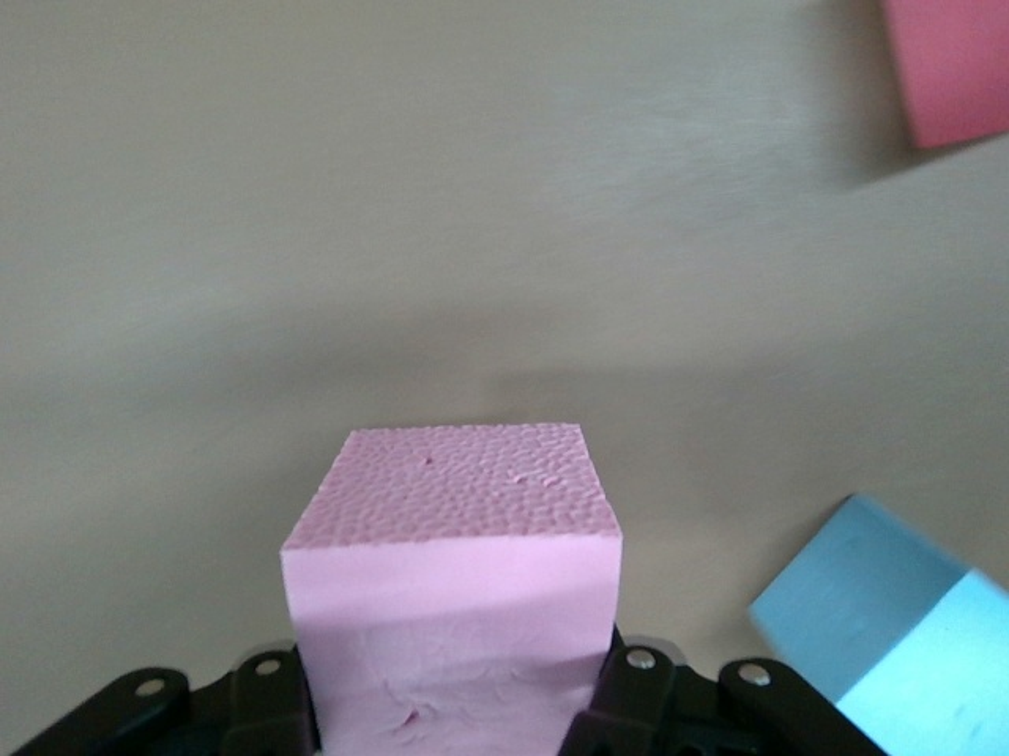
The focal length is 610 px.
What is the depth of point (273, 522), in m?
0.23
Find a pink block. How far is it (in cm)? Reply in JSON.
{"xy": [450, 558], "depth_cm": 10.3}
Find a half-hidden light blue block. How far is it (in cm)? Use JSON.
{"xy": [867, 578], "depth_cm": 19.5}
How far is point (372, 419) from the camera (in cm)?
22.1
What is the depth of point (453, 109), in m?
0.20
